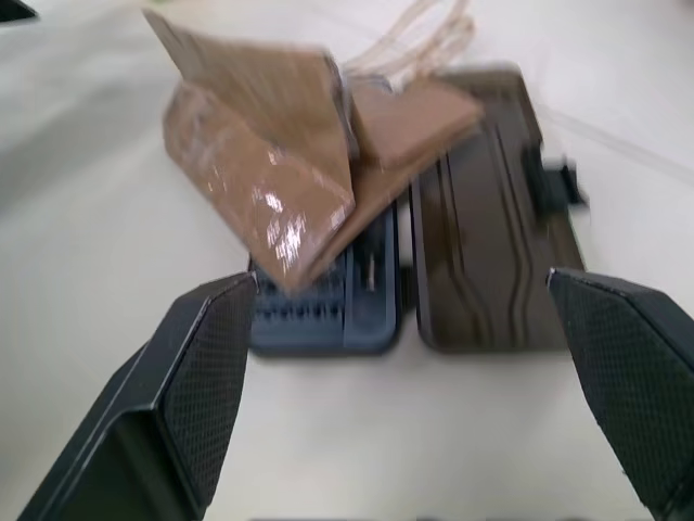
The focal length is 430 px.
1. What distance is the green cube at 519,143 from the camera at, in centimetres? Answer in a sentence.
I don't see any green cube in this image.
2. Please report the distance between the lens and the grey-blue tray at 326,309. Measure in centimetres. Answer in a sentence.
The z-distance from the camera to the grey-blue tray at 326,309 is 21.1 cm.
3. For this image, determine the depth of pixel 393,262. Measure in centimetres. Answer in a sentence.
From where the picture was taken, pixel 393,262 is about 22.2 cm away.
